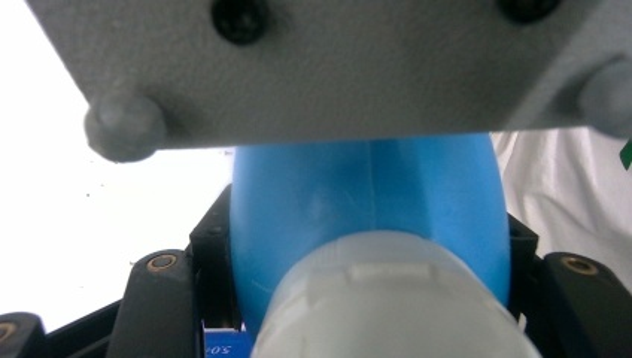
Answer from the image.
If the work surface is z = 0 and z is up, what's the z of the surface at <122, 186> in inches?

0.0 inches.

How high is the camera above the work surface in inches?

11.8 inches.

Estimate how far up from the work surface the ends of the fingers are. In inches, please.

7.5 inches.

